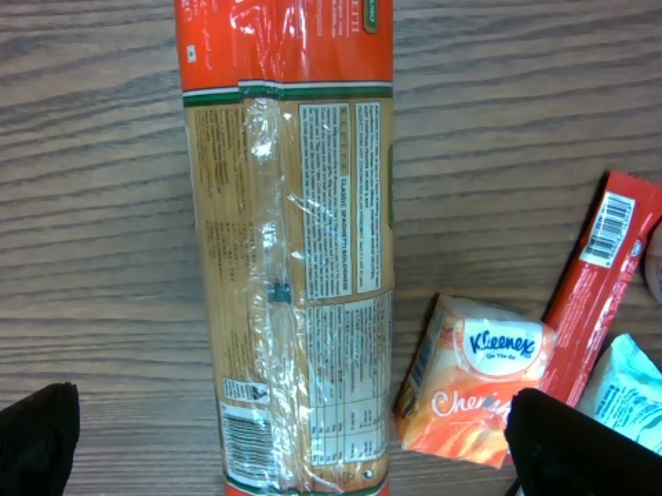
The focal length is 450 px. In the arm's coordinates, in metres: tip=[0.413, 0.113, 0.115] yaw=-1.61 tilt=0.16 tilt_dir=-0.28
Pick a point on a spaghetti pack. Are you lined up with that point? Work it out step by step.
Spaghetti pack: pixel (294, 248)
Spot straight below the gripper: (289, 277)
Offset right in the picture: about 0.002 m
Offset up in the picture: about 0.012 m
Picture right, in the arm's axes = (cos(yaw), sin(yaw)) = (cos(-1.61), sin(-1.61)) = (-0.039, -0.999)
Picture up, in the arm's axes = (-sin(yaw), cos(yaw)) = (0.999, -0.039)
Move = offset right * picture right + offset up * picture up = 0.002 * (-0.039, -0.999) + 0.012 * (0.999, -0.039) = (0.012, -0.002) m
Goal = tip + move = (0.413, 0.113) + (0.012, -0.002) = (0.425, 0.111) m
Distance to move = sqrt(0.012^2 + (-0.002)^2) = 0.012 m
Lined up (within 0.02 m)? 0.012 < 0.02, so yes
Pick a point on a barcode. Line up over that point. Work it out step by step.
Barcode: pixel (248, 427)
Spot straight below the gripper: (289, 277)
Offset right in the picture: about -0.019 m
Offset up in the picture: about -0.075 m
Picture right, in the arm's axes = (cos(yaw), sin(yaw)) = (cos(-1.61), sin(-1.61)) = (-0.039, -0.999)
Picture up, in the arm's axes = (-sin(yaw), cos(yaw)) = (0.999, -0.039)
Move = offset right * picture right + offset up * picture up = -0.019 * (-0.039, -0.999) + (-0.075) * (0.999, -0.039) = (-0.074, 0.022) m
Goal = tip + move = (0.413, 0.113) + (-0.074, 0.022) = (0.339, 0.135) m
Distance to move = sqrt((-0.074)^2 + 0.022^2) = 0.077 m
Lined up before the move (within 0.02 m)? 0.077 >= 0.02, so no
